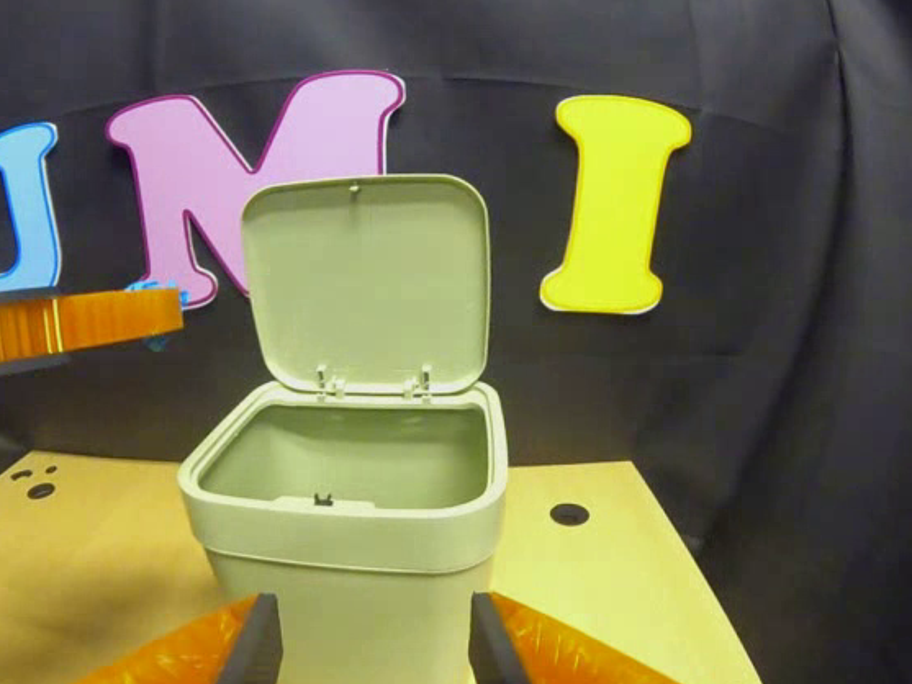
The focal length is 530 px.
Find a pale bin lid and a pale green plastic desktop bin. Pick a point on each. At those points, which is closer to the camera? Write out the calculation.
Pale bin lid: pixel (364, 244), depth ≈ 38.3 cm
Pale green plastic desktop bin: pixel (313, 509), depth ≈ 26.7 cm
Depths: 26.7 < 38.3
Answer: pale green plastic desktop bin
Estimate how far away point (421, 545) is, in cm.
25.9
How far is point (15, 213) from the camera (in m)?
0.562
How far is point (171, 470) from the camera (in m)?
0.804
